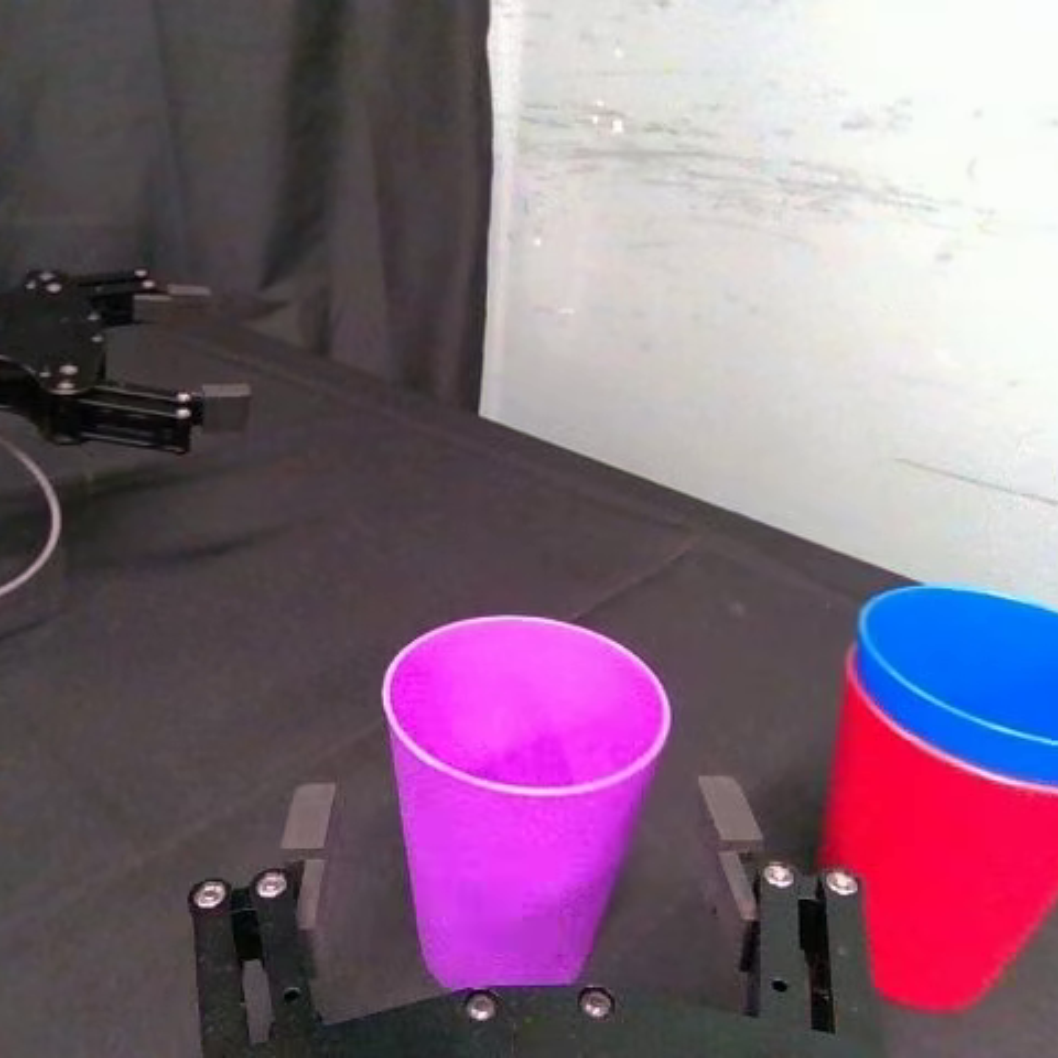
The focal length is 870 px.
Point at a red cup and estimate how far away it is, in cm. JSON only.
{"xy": [964, 854], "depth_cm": 18.6}
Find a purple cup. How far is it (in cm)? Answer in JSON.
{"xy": [527, 726], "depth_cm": 22.9}
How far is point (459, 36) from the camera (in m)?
0.799
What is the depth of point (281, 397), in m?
0.619
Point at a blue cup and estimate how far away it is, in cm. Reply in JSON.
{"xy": [1008, 684], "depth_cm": 22.2}
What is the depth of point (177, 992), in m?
0.213
